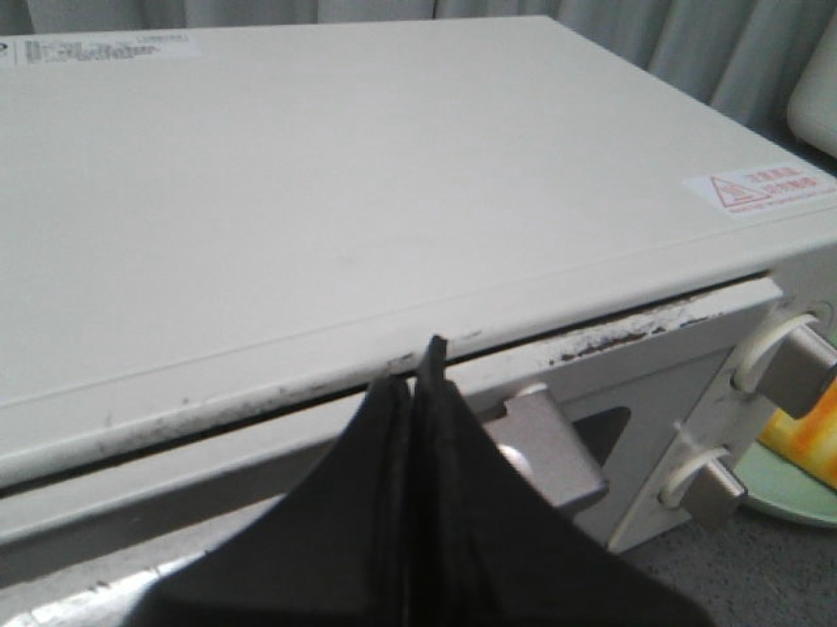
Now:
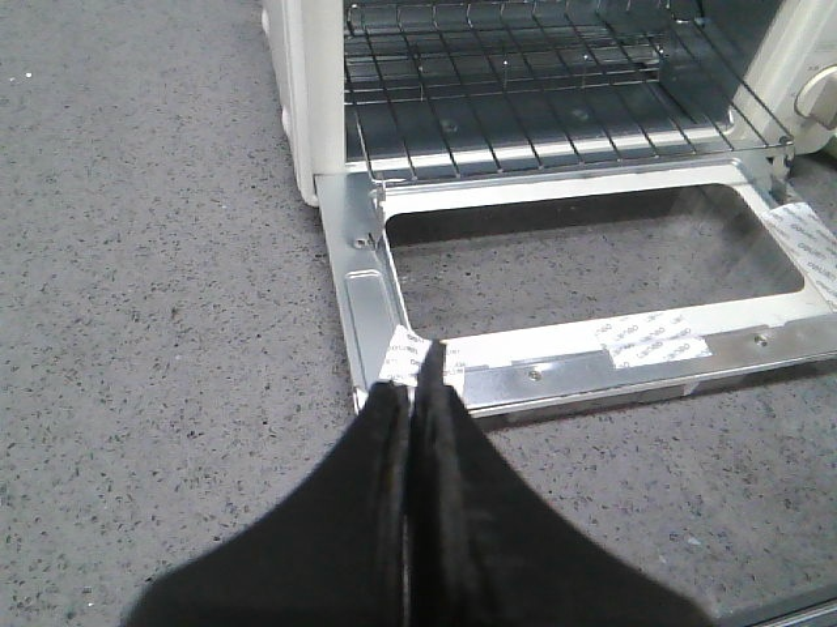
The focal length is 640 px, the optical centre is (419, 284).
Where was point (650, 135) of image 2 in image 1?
hidden
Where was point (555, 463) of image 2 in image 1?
out of view
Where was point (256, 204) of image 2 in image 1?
out of view
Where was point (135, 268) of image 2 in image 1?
out of view
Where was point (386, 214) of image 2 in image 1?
out of view
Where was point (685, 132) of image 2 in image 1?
hidden
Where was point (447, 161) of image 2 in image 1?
out of view
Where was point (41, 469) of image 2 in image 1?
out of view
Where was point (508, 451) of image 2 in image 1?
out of view
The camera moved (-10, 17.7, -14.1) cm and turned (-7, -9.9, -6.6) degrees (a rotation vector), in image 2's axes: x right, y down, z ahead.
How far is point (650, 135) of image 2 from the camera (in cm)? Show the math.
Match in image 1: hidden, so can't triangulate
Depth by eye ≈ 41.7 cm
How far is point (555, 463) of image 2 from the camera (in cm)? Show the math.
Match in image 1: out of view, so can't triangulate
Depth by eye ≈ 30.2 cm
